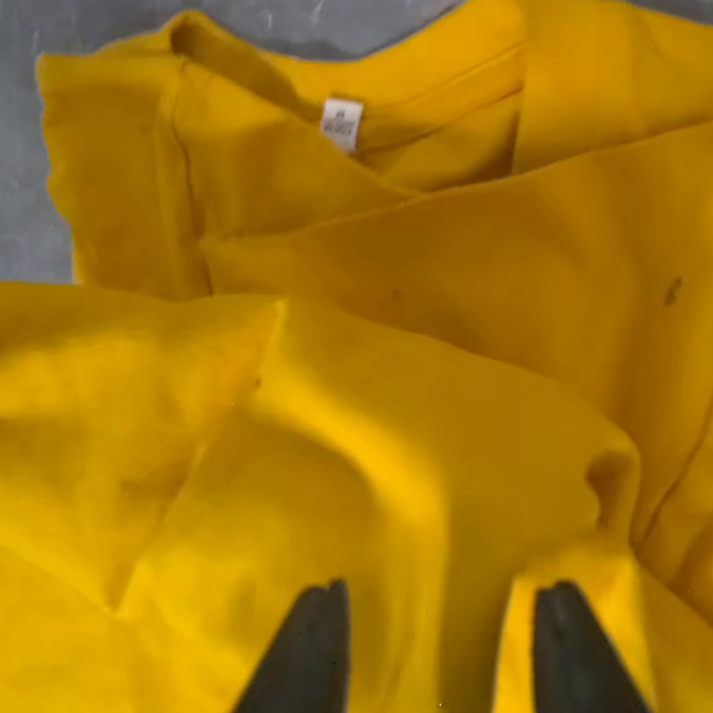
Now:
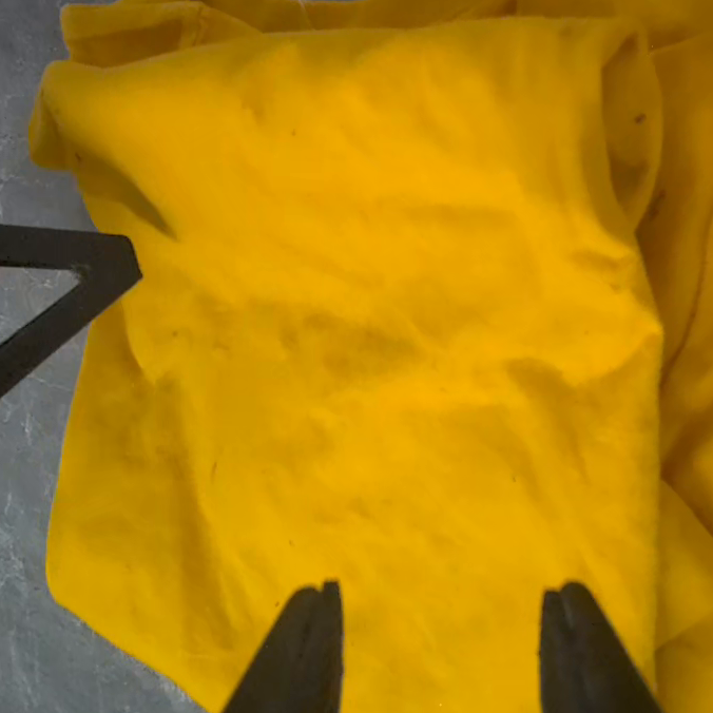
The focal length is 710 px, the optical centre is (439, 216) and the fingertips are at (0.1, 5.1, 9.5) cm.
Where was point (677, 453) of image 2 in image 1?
[692, 557]
